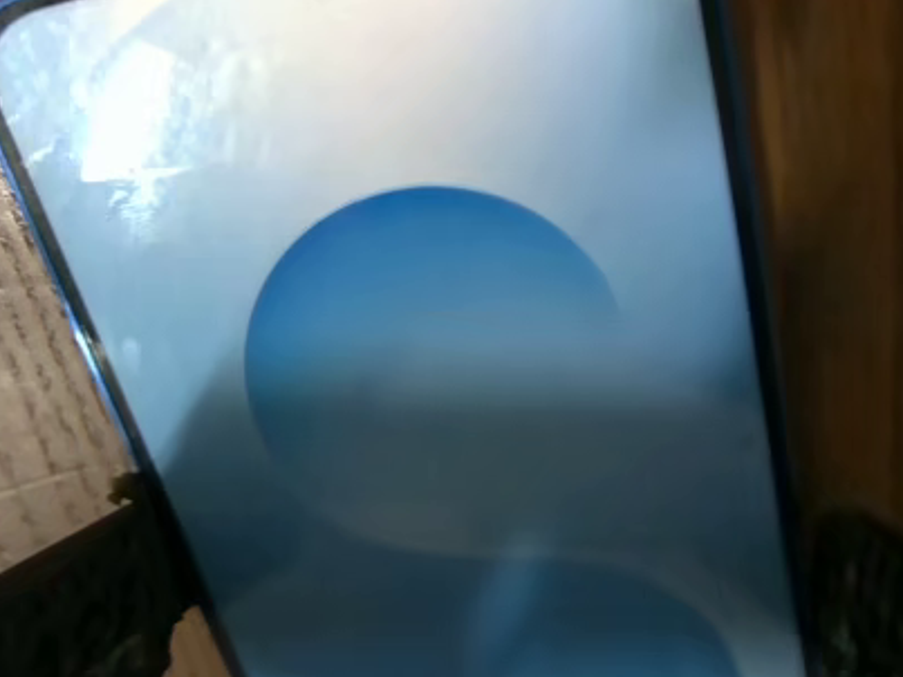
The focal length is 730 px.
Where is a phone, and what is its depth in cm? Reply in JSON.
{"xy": [368, 126], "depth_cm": 7.5}
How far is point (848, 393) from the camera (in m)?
0.094
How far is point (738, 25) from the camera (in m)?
0.080
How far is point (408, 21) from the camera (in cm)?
7.2
